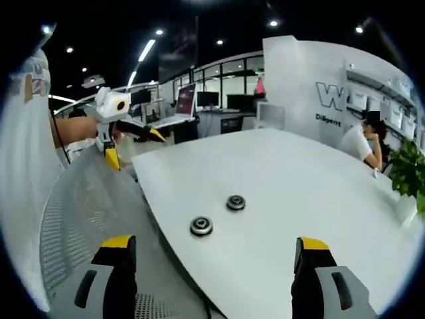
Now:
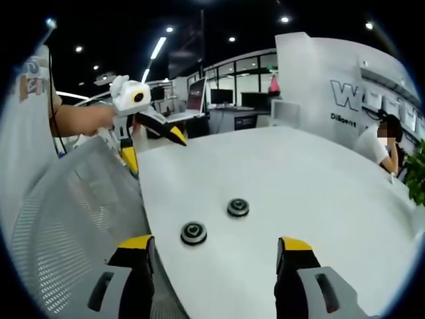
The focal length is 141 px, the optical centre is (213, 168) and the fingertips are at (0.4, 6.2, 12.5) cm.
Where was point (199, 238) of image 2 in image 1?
[207, 230]
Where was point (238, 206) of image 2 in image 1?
[236, 201]
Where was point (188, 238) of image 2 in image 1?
[197, 230]
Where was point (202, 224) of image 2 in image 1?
[209, 218]
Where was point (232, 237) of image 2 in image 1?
[235, 228]
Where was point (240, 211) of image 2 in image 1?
[238, 205]
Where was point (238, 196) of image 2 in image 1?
[235, 193]
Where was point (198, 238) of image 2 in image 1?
[205, 230]
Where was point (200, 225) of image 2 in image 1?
[207, 219]
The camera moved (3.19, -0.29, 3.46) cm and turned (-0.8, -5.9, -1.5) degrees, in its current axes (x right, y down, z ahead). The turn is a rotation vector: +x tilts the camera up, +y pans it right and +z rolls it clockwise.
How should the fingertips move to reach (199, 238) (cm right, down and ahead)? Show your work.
In image 1: (207, 230)
Lens distortion: small
Corrected for the turn = (207, 230) rotated by (0.8, 5.9, 1.5) degrees = (220, 228)
Shift in x = 220 − 199 = 21 px
Pixels from centre = 220 − 213 = 7 px
Depth = (focal length × move right − pixels from centre × move ahead) / shift = (141 × 3.19 − 7 × 3.46) / 21 = (449.79 − 24.22) / 21 = 425.57 / 21 = 20.3 cm
Right of the camera ≈ -2.3 cm
Down from the camera ≈ 11.0 cm
Offset = (right, down, depth) − fingertips = (-2.3, 11.0, 20.3) − (0.4, 6.2, 12.5) = (-2.7, 4.8, 7.8) cm
Between the fingers? no
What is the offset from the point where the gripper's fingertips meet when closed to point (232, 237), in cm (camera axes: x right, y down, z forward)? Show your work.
In image 1: (235, 228)
Lens distortion: small
Corrected for the turn = (235, 228) rotated by (0.8, 5.9, 1.5) degrees = (248, 228)
Shift in x = 248 − 232 = 16 px
Pixels from centre = 248 − 213 = 35 px
Depth = (focal length × move right − pixels from centre × move ahead) / shift = (141 × 3.19 − 35 × 3.46) / 16 = (449.79 − 121.1) / 16 = 328.69 / 16 = 20.5 cm
Right of the camera ≈ 3.0 cm
Down from the camera ≈ 10.9 cm
Offset = (right, down, depth) − fingertips = (3.0, 10.9, 20.5) − (0.4, 6.2, 12.5) = (2.6, 4.7, 8.0) cm
Between the fingers? no
